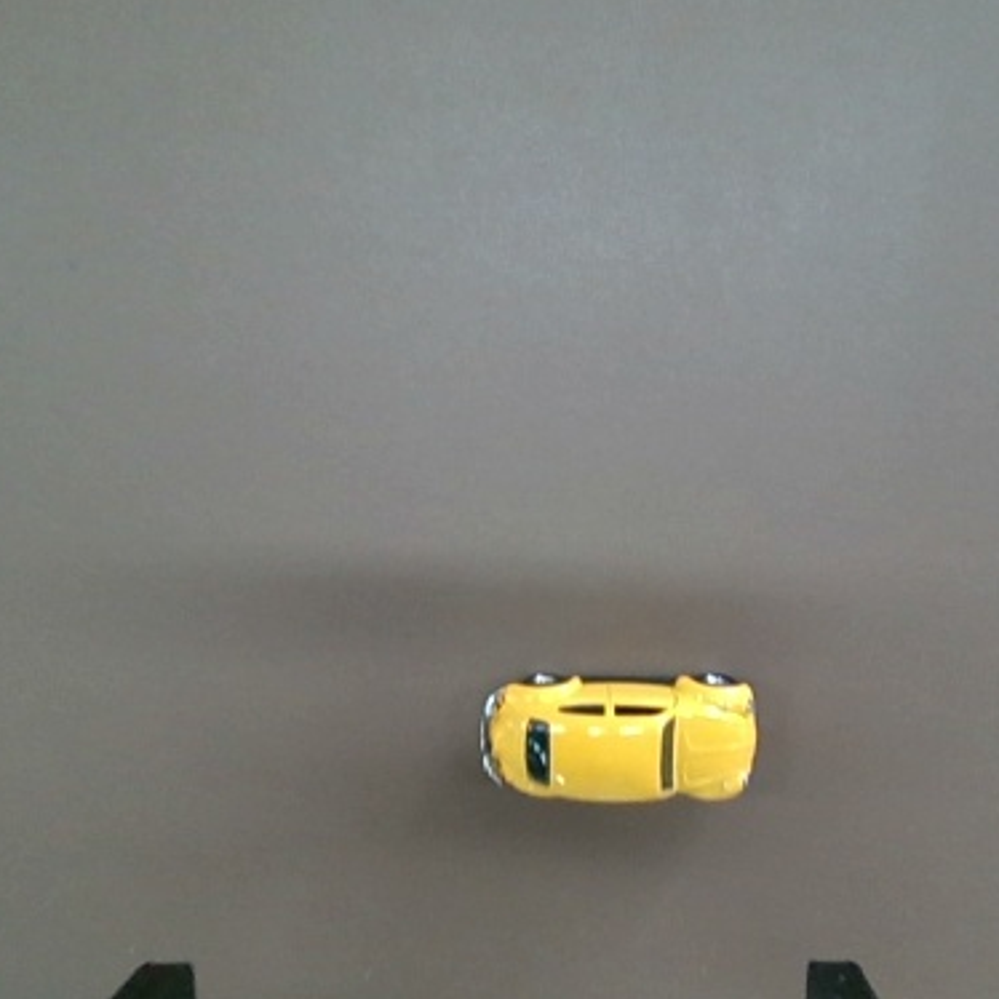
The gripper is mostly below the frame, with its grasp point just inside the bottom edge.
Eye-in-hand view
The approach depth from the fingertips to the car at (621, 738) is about 23cm.
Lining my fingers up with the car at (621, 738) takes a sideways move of 3cm to the right.
